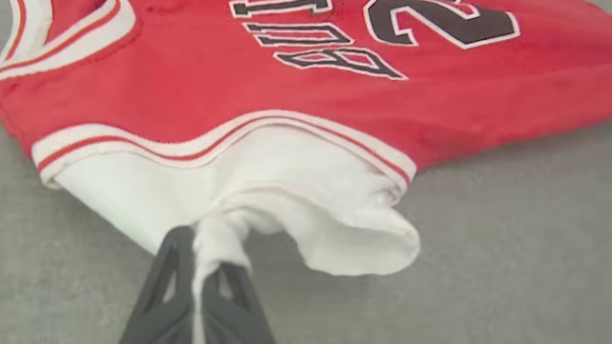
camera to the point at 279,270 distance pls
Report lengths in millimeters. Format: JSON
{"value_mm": 188}
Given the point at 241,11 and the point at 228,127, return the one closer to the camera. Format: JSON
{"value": "point at 228,127"}
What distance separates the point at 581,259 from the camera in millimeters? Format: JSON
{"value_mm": 234}
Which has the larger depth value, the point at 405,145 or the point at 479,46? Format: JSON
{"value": "point at 479,46"}
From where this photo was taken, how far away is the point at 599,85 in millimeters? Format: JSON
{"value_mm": 295}
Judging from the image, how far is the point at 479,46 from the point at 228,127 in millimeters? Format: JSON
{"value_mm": 185}
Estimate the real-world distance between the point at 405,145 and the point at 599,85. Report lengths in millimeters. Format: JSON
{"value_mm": 138}
